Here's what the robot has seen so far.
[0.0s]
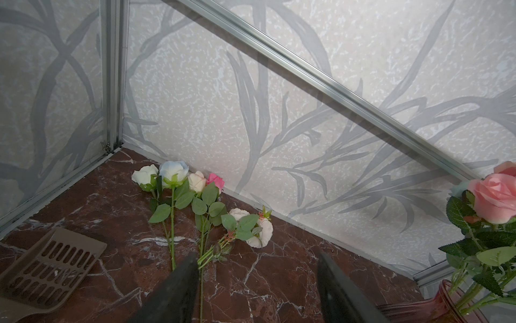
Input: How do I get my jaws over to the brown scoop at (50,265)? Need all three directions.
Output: Left by 0.328 m / down by 0.182 m / forward by 0.130 m.
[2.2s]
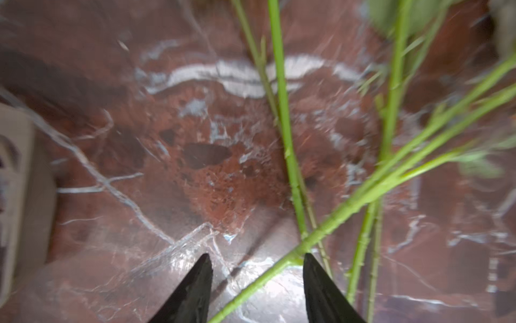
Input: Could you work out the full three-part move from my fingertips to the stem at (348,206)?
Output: Right by 0.062 m / up by 0.009 m / forward by 0.032 m.
